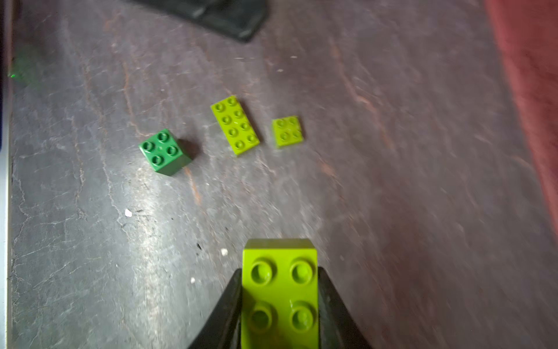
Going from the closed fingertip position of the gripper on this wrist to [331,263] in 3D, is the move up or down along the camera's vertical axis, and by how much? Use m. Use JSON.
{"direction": "down", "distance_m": 0.058}

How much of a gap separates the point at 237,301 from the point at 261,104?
0.229m

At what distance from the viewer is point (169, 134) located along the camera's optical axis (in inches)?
8.00

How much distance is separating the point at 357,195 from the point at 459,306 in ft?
0.639

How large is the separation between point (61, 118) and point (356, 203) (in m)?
0.371

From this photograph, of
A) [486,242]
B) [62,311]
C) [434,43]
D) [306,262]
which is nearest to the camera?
[306,262]

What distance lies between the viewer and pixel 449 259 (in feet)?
0.883

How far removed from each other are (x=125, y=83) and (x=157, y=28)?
80 millimetres

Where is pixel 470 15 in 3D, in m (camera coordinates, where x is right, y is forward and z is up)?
(0.338, 0.338, 0.250)

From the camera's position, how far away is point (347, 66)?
28.9cm

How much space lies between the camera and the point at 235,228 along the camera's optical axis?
0.236 m

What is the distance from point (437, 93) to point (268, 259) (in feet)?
1.213

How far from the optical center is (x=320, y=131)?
26.9cm

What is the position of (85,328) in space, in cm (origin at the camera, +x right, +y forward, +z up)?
(-19.7, 20.2, -15.3)

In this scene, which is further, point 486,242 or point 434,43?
point 434,43

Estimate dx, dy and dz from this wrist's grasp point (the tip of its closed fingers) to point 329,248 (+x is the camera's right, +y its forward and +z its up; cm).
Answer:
(6.7, 15.3, -4.1)

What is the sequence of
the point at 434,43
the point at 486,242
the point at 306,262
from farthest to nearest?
the point at 434,43 > the point at 486,242 > the point at 306,262

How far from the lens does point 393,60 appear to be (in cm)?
30.2

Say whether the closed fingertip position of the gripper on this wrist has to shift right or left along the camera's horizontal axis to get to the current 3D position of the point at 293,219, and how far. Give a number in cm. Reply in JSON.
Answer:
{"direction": "right", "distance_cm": 2.1}

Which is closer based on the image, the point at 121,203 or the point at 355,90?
the point at 121,203

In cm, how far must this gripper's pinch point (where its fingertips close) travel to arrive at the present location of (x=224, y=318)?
3.7

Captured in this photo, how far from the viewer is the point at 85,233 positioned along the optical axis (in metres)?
0.214

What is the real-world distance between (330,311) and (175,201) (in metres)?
0.214

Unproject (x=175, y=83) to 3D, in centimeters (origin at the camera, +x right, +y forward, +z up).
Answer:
(-12.9, 25.0, 10.3)

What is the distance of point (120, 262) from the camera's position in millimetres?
215

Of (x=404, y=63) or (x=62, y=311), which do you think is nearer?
(x=62, y=311)

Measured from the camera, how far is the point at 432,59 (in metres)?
0.313
